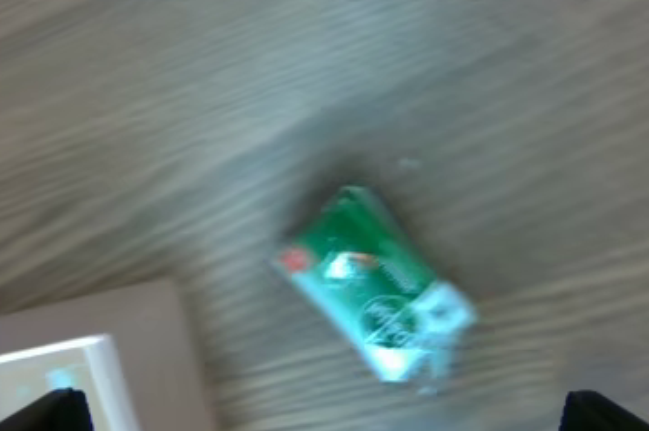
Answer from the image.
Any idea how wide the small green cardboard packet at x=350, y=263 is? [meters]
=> 0.053 meters
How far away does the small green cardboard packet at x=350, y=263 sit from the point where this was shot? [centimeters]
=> 28.3 centimeters
